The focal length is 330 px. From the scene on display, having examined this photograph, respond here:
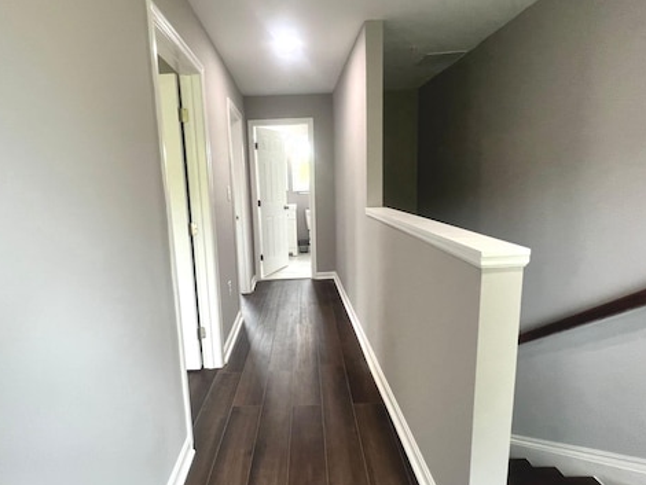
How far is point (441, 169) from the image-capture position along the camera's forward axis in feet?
12.1

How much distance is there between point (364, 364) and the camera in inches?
93.9

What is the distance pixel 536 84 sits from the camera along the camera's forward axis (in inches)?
89.5

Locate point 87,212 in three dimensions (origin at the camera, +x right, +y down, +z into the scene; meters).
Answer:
(-0.66, -0.08, 0.84)

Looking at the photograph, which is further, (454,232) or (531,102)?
(531,102)

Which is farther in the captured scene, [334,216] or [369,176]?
[334,216]

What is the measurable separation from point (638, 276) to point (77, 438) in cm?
238

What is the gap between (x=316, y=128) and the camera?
13.5 feet

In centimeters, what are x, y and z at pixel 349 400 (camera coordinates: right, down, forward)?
(14, 95, 200)

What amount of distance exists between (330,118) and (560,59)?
245 centimetres

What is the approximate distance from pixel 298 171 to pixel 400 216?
16.4 ft

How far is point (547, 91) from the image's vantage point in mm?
2188

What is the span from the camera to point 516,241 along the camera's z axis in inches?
100

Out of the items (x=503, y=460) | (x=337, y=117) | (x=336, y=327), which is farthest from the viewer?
(x=337, y=117)

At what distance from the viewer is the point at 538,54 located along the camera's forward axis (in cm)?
225

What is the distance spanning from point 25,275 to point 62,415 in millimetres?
355

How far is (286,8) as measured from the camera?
6.60 feet

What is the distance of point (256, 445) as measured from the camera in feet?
5.38

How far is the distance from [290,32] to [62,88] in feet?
6.53

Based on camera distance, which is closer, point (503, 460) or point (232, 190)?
point (503, 460)

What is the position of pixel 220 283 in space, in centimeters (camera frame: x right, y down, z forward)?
(-79, 31, 238)

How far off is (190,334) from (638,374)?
256cm

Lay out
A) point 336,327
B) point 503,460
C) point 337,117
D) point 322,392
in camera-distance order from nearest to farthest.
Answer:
point 503,460, point 322,392, point 336,327, point 337,117
